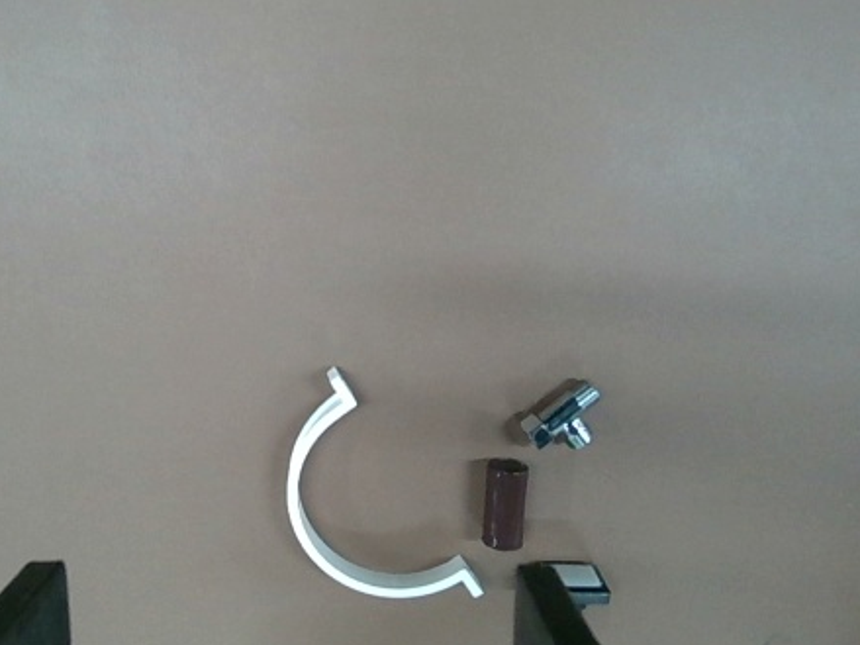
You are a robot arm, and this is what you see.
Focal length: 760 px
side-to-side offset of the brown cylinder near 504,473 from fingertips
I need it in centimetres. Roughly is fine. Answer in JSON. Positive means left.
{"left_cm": -13}

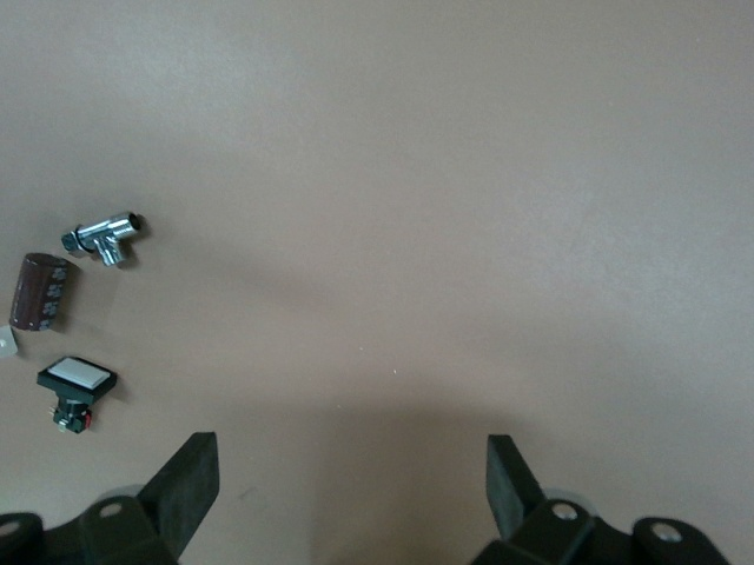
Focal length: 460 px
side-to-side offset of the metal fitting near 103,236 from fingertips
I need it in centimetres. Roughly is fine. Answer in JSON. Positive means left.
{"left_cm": 21}

